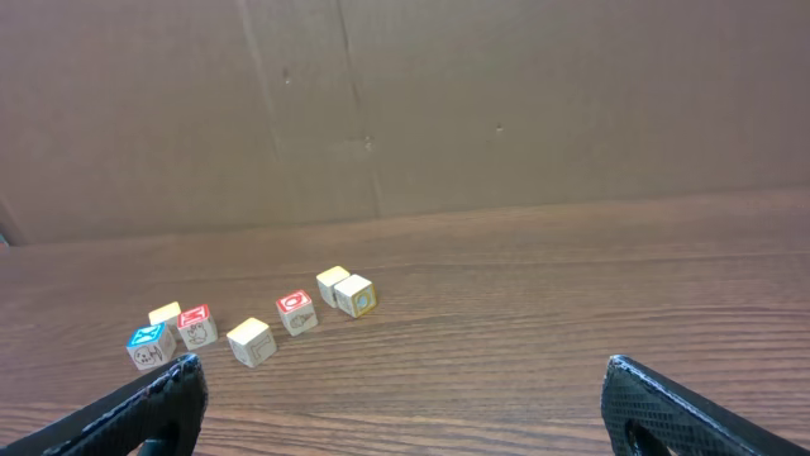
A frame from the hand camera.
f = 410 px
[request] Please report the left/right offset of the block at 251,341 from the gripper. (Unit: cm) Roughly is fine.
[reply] 14 cm left
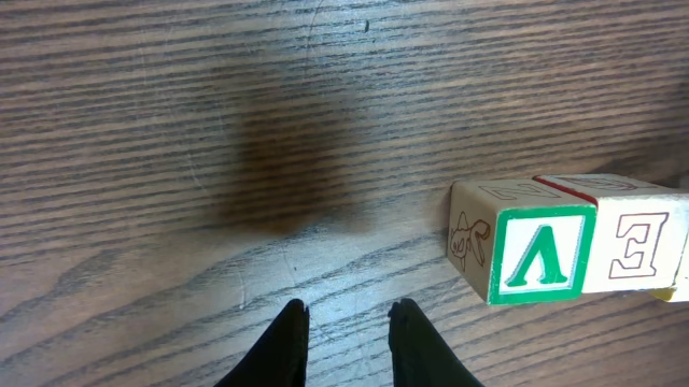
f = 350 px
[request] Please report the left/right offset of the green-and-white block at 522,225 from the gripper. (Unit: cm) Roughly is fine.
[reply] 5 cm right
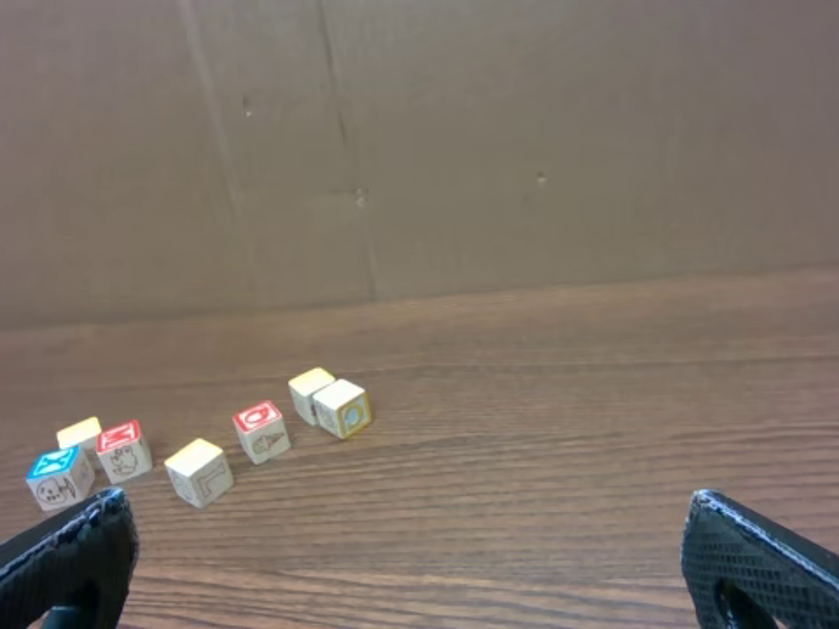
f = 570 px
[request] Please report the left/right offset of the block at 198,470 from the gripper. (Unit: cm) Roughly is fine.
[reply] 14 cm left
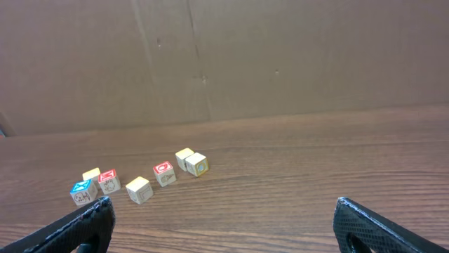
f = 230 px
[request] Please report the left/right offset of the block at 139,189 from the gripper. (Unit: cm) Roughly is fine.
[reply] 14 cm left
